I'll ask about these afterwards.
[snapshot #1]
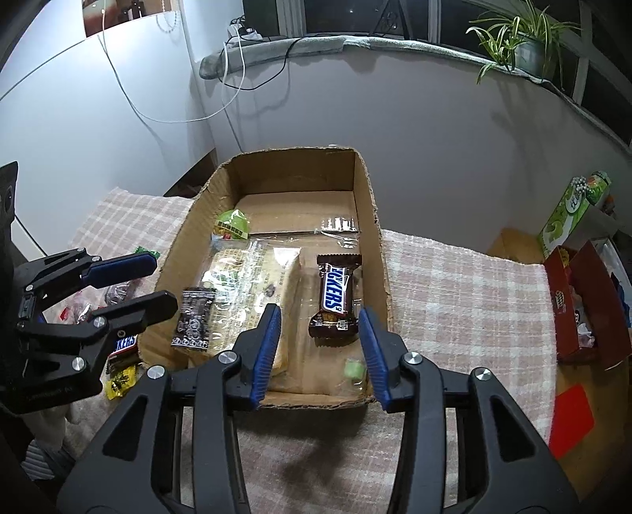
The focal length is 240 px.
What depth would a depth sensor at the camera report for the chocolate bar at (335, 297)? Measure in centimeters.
18.5cm

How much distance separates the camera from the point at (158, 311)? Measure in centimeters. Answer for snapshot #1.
11.0cm

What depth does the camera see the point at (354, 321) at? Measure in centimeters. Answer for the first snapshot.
17.9cm

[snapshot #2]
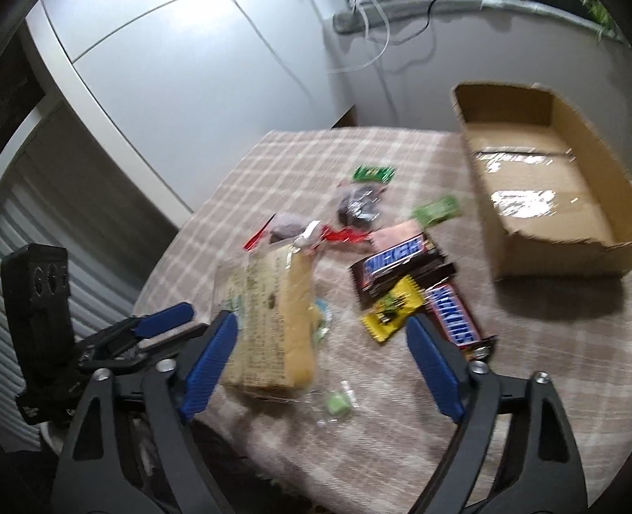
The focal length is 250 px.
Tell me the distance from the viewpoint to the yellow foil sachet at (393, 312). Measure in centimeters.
16.8cm

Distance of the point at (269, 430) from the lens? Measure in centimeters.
15.7cm

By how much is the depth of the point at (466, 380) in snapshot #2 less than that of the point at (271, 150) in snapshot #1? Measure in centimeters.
20.7cm

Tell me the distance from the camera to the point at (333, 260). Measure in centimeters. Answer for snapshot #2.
22.9cm

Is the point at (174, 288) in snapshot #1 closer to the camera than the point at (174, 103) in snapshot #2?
Yes

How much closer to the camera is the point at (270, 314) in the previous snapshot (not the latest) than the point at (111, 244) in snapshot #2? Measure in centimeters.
29.2cm

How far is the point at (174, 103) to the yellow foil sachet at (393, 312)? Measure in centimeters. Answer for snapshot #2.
46.1cm

